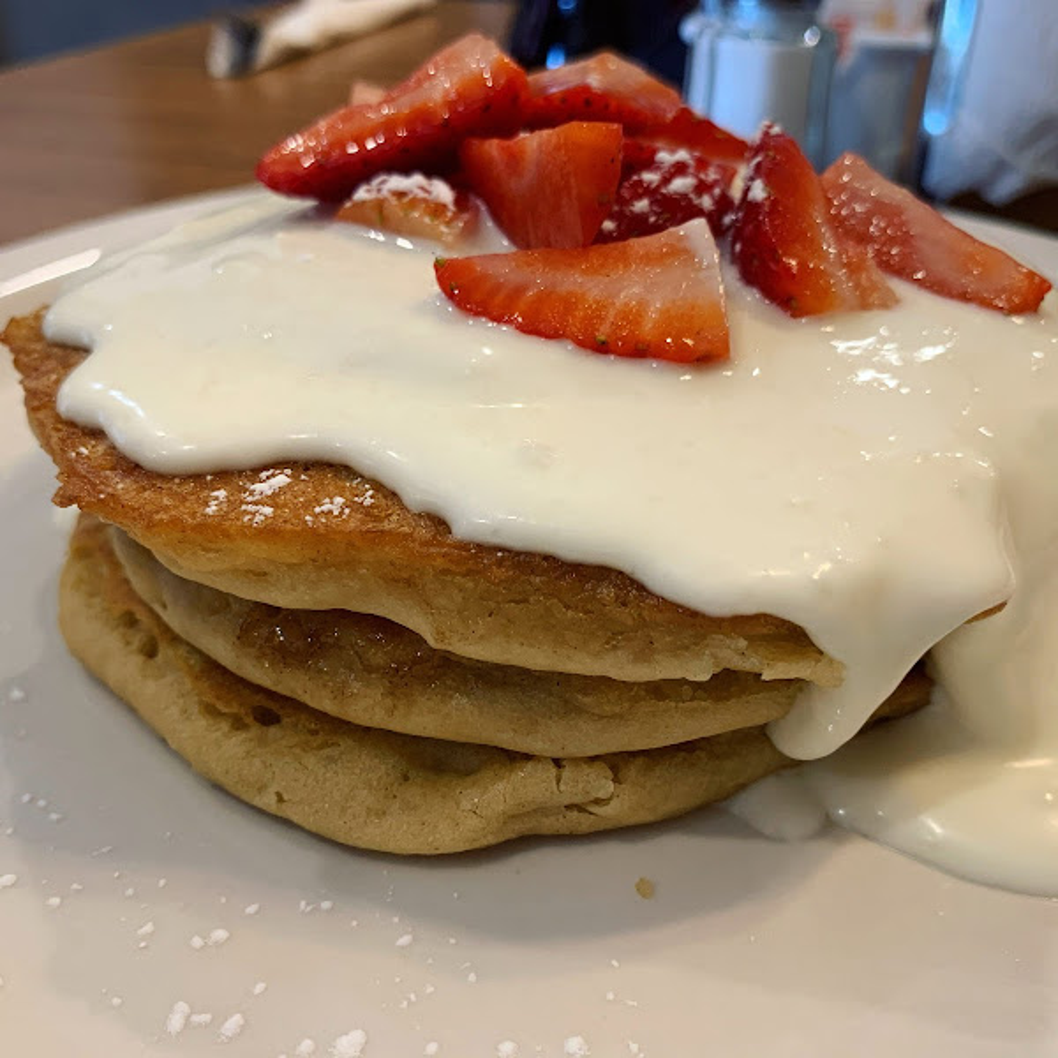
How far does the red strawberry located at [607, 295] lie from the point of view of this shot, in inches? ~9.0in.
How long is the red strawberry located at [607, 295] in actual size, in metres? ~0.038m.
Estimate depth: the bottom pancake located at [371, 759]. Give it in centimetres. ~22.9cm.
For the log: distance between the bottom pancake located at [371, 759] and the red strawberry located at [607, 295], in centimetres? ~7.0cm.
